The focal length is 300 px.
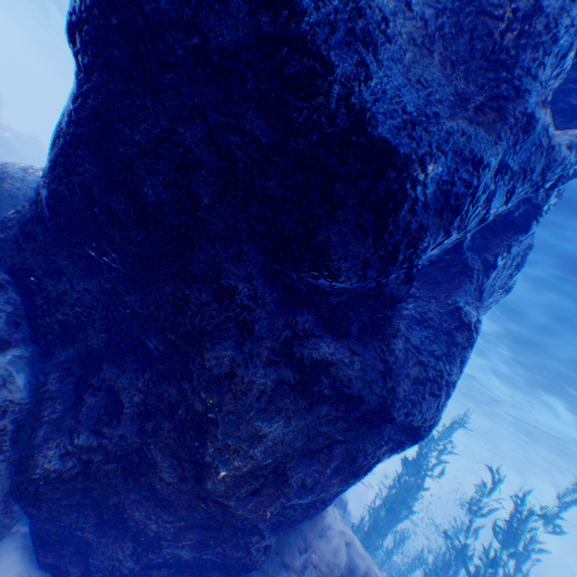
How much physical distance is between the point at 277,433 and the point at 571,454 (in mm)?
25180

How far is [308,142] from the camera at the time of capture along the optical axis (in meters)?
2.70

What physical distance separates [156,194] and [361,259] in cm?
216

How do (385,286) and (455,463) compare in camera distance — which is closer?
(385,286)

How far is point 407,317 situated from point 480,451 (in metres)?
40.3

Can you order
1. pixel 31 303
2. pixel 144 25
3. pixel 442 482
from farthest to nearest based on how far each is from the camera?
pixel 442 482 → pixel 31 303 → pixel 144 25

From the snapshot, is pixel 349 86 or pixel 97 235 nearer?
pixel 349 86

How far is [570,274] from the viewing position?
9.65 meters

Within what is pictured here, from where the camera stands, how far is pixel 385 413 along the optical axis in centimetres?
358

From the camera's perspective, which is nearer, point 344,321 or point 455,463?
point 344,321

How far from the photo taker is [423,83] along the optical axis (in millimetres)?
2845

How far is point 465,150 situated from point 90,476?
545 cm

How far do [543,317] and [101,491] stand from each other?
14.9 m

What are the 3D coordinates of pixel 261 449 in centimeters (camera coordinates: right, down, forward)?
(-29, 171, 313)

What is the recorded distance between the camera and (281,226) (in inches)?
121

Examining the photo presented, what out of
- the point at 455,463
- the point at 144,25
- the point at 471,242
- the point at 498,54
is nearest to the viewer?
the point at 144,25

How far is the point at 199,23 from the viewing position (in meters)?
2.49

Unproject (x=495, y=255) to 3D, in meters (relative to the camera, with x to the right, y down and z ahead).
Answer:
(3.05, -0.49, 4.42)

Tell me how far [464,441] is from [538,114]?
43224mm

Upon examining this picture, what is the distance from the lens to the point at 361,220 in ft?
9.32

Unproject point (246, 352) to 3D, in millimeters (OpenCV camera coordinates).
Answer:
(-462, 708, 3267)

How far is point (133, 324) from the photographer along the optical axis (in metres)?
3.64

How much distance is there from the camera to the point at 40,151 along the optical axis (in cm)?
2952
